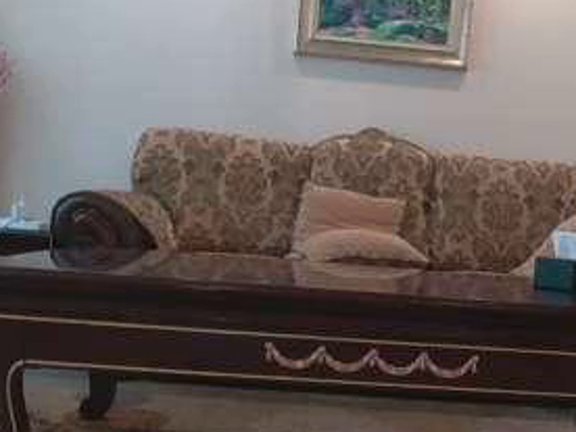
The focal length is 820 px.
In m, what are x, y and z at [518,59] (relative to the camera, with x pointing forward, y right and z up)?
(3.822, 1.082, 0.733)

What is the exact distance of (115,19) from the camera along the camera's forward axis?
12.836 feet

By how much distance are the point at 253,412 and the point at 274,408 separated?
10.1 centimetres

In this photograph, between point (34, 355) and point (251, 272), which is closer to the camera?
point (34, 355)

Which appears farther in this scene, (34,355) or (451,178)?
(451,178)

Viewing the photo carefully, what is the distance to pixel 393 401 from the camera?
9.021 ft

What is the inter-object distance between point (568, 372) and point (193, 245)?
2.084 m

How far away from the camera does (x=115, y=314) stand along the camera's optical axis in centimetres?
174.0

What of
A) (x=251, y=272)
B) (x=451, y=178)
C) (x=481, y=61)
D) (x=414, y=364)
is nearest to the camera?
(x=414, y=364)

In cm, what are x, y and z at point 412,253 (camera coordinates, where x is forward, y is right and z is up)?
(294.9, 45.2, -13.7)

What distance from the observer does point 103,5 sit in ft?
12.839

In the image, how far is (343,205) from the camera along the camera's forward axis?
347.6 centimetres

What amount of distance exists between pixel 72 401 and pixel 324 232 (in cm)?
109.7

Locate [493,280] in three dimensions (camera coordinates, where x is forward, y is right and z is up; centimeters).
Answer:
(212.6, 54.6, -17.1)

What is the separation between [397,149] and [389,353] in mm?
2010

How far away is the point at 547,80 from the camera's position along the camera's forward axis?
12.515 ft

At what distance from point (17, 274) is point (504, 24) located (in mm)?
2808

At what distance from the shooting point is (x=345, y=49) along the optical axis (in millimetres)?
3862

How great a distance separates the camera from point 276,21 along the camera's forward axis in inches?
152.70

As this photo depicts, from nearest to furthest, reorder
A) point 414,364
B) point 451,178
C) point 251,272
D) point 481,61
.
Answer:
point 414,364 → point 251,272 → point 451,178 → point 481,61

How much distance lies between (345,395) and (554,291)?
0.942 metres

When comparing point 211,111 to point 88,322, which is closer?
point 88,322

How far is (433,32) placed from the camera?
3.837 m
